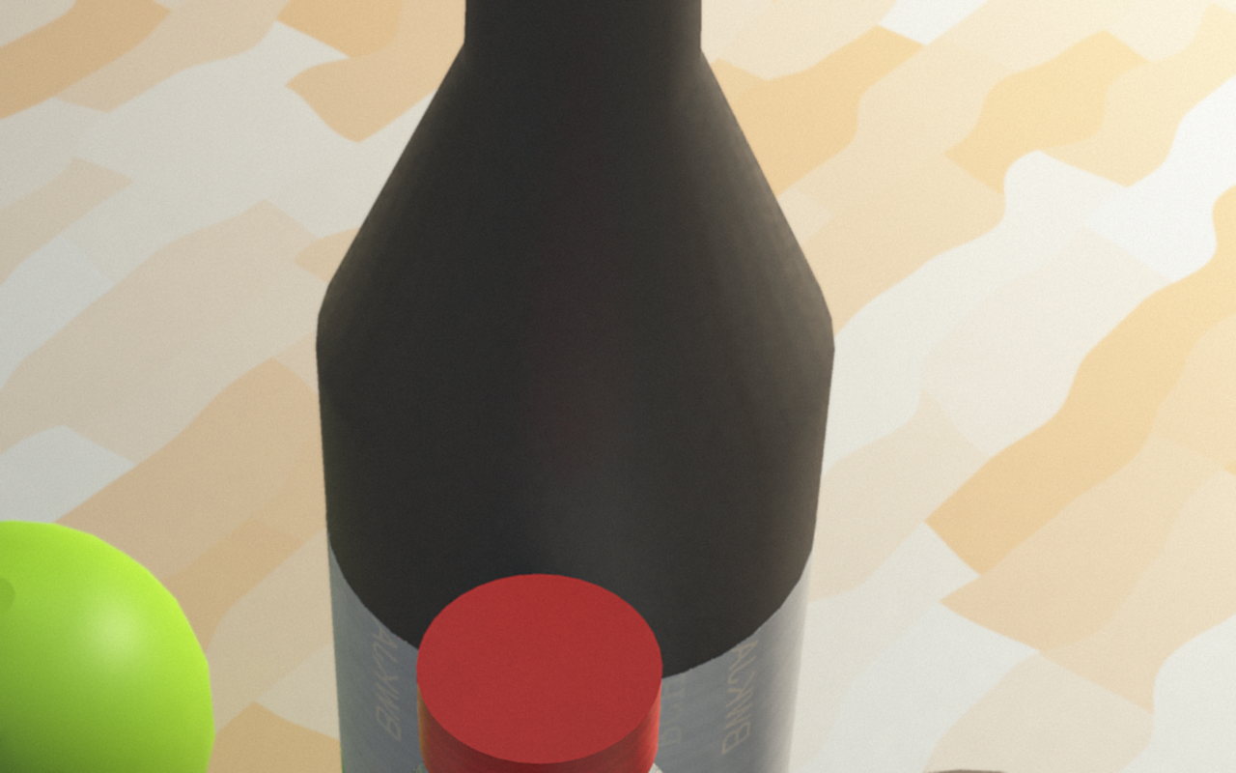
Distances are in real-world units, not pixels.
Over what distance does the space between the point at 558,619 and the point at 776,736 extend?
11.0cm

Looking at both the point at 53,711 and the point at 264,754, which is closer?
the point at 53,711

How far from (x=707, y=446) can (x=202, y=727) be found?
0.19 meters

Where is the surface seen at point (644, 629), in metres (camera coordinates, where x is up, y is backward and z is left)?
(-0.030, -0.357, -0.003)

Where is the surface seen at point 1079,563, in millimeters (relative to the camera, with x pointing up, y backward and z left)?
(-40, -644, -103)

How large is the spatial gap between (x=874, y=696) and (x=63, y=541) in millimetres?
177

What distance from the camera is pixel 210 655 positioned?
0.62m

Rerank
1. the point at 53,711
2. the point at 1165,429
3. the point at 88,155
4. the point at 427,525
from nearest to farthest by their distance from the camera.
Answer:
the point at 427,525 < the point at 53,711 < the point at 1165,429 < the point at 88,155

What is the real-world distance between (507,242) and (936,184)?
36.8 centimetres

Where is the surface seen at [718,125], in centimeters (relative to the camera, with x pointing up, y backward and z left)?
(3.5, -38.9, -1.4)

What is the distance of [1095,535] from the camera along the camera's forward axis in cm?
65.1

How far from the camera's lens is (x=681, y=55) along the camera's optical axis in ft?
1.23

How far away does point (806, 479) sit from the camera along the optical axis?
1.379 ft

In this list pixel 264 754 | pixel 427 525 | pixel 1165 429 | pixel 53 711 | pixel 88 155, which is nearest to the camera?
pixel 427 525

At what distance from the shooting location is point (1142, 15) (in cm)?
79.0

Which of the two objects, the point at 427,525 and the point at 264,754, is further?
the point at 264,754

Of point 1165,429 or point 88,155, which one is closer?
point 1165,429

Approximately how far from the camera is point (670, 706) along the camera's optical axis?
428 millimetres

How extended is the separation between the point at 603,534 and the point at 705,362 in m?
0.03

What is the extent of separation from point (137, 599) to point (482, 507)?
16.6 cm

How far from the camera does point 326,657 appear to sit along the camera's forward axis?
619 mm

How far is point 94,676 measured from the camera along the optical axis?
528mm

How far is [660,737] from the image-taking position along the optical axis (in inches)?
17.03
